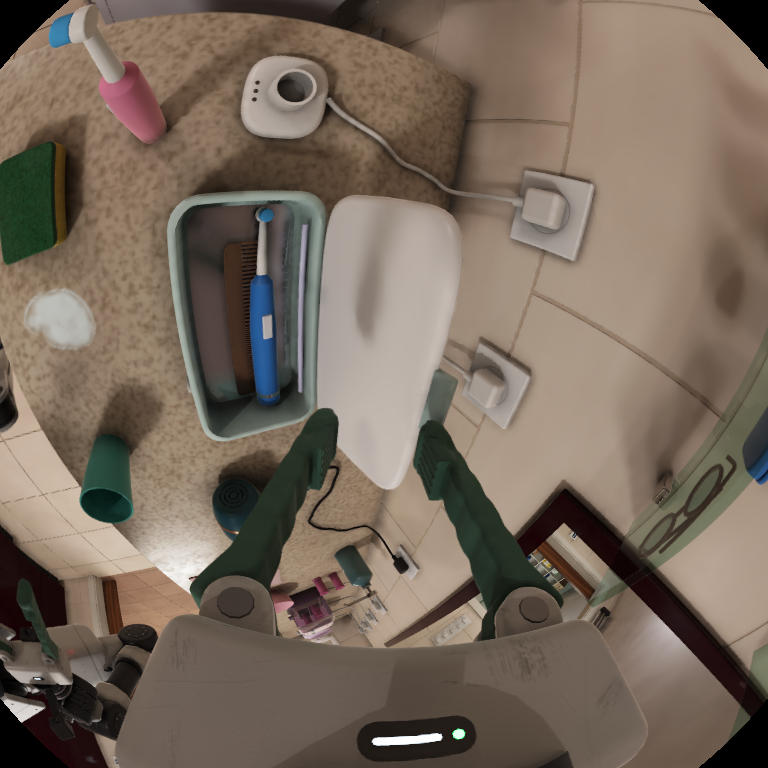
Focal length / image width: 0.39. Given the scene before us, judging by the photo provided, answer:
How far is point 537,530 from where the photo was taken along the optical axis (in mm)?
324

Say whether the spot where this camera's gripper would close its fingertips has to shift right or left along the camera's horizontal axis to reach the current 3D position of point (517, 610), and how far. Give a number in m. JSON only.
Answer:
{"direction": "right", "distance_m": 0.039}

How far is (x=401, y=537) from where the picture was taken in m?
0.684

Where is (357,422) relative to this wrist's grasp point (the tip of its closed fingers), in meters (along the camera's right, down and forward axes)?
(-0.019, 0.000, 0.086)

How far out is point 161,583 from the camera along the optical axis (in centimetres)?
160.2

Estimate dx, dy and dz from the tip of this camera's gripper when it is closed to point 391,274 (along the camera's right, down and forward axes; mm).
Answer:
(9, -102, 4)

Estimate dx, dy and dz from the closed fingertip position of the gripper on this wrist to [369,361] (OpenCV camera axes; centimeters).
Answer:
(-0.7, -5.0, 4.7)

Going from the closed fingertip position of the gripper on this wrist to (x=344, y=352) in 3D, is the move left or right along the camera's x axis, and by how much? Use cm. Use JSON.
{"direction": "left", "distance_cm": 2.8}

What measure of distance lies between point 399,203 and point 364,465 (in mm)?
221

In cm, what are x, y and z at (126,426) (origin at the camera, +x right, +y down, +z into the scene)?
(-31.1, 5.1, 26.5)

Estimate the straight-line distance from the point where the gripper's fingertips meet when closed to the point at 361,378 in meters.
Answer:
0.073

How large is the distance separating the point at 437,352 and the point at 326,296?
114 millimetres

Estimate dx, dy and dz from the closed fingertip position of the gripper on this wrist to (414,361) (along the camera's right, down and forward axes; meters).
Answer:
(0.023, -0.048, 0.013)

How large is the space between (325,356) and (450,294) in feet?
0.476

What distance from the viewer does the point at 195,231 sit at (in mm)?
205

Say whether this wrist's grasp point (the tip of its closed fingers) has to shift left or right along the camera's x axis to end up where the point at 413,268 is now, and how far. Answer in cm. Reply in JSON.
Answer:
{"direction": "right", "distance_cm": 2.1}

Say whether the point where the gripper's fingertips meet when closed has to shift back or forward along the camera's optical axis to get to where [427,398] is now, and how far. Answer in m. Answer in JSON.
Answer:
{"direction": "forward", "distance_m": 0.020}

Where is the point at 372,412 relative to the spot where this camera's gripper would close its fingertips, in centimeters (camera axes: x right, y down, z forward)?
(-0.5, -1.1, 6.4)

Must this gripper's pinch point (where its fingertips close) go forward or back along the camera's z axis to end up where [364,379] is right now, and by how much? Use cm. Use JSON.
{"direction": "forward", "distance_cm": 5.9}

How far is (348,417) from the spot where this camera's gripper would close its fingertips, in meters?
0.099
